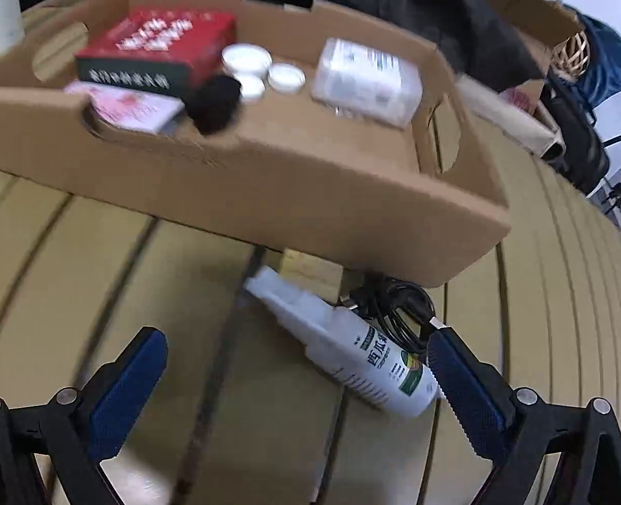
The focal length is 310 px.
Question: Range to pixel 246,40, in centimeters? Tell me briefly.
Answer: 24.0 cm.

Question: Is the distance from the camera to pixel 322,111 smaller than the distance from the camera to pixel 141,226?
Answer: no

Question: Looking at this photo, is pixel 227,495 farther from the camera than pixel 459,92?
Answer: no

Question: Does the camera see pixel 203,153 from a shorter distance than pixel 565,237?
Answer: yes

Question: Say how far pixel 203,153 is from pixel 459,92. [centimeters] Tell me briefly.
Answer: Somewhere around 18.4 cm.

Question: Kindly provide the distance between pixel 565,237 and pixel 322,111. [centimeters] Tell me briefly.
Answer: About 29.8 cm apart.

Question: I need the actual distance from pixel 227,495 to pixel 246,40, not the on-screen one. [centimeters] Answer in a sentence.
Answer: That's roughly 33.2 cm.

